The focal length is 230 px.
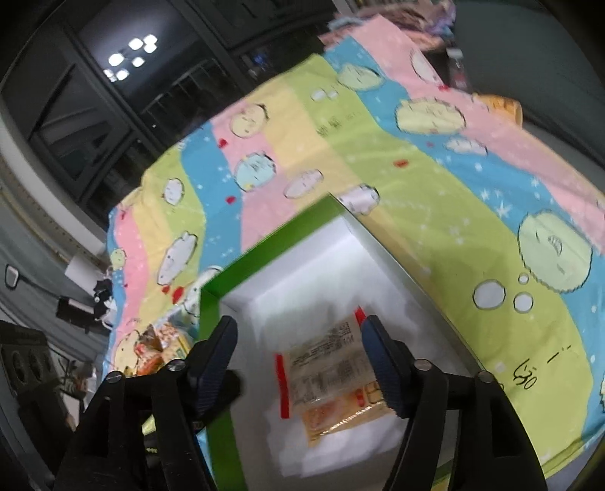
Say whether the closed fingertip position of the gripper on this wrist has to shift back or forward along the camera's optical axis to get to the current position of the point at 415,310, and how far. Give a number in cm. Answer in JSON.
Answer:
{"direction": "forward", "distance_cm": 6.4}

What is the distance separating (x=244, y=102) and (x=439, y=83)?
51.1cm

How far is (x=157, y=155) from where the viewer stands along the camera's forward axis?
959 millimetres

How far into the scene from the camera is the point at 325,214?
263 mm

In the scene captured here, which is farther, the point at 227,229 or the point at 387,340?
the point at 227,229

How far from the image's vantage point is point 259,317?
0.947 feet

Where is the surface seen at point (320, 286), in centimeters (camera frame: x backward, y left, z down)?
(-26.9, -2.3, 3.2)

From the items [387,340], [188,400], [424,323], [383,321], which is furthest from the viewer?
[383,321]

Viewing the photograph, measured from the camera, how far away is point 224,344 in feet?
0.31

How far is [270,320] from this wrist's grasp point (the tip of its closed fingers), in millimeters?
156

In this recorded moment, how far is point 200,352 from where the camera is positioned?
0.08 meters

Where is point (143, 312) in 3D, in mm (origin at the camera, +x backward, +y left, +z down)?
(-478, 392, 134)

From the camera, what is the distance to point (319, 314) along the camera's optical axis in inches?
9.70

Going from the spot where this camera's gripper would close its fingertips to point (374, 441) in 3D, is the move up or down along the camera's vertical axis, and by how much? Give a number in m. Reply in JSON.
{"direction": "down", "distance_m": 0.111}

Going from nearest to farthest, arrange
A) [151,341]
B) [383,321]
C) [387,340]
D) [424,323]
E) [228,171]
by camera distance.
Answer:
1. [387,340]
2. [424,323]
3. [383,321]
4. [151,341]
5. [228,171]

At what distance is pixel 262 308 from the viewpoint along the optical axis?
0.29 meters

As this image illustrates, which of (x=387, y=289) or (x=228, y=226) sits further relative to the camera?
(x=228, y=226)

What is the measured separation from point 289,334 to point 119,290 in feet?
2.13

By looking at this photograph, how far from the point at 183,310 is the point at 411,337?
38.2 cm

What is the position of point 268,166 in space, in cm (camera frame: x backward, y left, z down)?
(-52.3, 7.6, -22.0)

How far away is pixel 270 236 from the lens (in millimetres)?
265

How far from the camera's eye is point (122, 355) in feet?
1.35

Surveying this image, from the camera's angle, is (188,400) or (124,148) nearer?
(188,400)

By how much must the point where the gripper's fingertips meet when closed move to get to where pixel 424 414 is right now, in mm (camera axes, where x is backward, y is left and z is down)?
(80, -35, 9)

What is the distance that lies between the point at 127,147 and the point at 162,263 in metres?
0.87

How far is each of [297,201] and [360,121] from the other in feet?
0.81

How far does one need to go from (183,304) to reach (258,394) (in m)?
0.27
